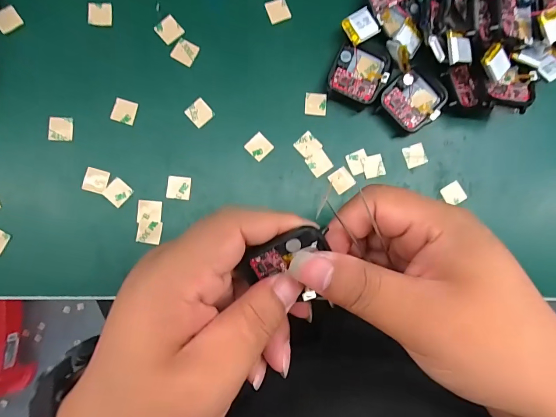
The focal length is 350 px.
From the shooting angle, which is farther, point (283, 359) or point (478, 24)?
point (478, 24)

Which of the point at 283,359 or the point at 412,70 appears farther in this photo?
the point at 412,70

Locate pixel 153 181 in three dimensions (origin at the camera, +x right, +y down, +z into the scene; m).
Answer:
(-0.084, -0.019, 0.235)

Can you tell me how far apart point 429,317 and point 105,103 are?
0.234 metres

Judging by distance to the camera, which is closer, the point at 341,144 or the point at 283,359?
the point at 283,359

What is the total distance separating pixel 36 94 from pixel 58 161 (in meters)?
0.047

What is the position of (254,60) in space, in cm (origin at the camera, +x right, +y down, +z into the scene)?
(-1.7, -10.4, 24.4)

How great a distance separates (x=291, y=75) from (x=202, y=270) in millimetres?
165

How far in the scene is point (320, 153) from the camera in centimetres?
24.6

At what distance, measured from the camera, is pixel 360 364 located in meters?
0.227

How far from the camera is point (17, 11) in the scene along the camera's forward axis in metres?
0.233

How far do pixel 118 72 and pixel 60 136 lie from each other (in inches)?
2.28

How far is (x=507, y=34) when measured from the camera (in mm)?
223

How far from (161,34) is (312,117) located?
0.392 feet

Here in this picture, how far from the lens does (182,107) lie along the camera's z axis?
9.41 inches

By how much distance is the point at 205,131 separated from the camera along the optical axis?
24.1cm

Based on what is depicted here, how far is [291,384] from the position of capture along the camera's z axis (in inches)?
9.03

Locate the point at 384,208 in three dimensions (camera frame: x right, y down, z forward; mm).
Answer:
(51, 0, 167)

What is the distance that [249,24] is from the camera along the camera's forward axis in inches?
9.69

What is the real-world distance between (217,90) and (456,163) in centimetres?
18.0

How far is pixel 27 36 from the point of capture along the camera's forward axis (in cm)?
23.3
